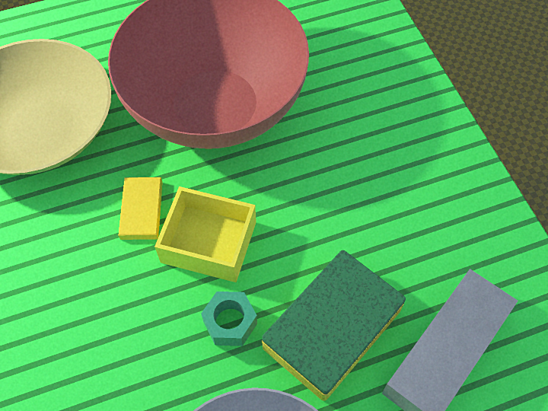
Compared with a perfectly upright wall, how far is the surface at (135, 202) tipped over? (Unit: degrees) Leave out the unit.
90
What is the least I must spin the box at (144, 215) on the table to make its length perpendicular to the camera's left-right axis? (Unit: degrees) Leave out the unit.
1
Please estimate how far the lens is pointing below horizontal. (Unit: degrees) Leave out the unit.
61
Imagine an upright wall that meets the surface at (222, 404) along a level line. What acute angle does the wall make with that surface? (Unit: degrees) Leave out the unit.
25
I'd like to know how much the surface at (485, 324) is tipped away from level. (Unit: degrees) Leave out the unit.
0
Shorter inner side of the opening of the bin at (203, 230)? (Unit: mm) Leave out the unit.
53
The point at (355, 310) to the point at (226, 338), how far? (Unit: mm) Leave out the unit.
104
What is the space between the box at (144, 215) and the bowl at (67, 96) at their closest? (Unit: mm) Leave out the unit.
43
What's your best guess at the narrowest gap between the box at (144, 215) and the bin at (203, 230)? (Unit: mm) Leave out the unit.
10
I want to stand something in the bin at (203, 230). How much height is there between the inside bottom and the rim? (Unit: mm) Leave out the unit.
28
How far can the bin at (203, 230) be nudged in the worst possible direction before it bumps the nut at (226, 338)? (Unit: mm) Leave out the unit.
17
